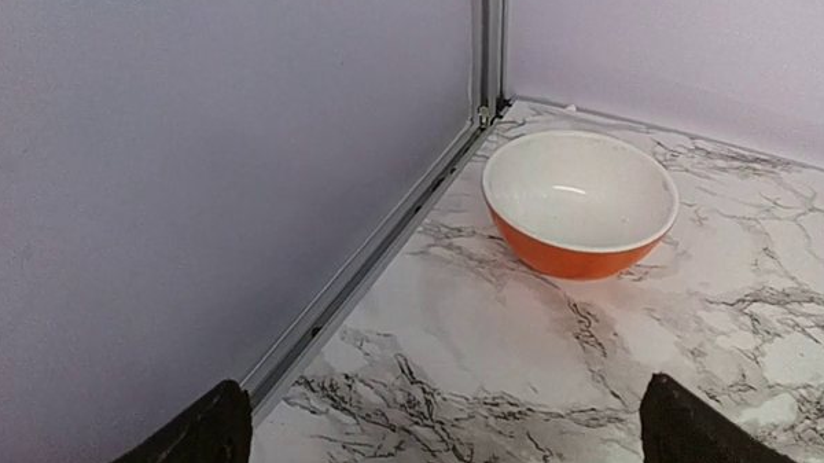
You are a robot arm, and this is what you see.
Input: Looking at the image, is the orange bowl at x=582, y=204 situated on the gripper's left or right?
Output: right
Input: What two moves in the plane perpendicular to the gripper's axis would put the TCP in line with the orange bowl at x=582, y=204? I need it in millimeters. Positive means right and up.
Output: [94, -59]
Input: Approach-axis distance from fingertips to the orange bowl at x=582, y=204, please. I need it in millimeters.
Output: 201
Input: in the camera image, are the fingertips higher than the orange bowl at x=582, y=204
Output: no
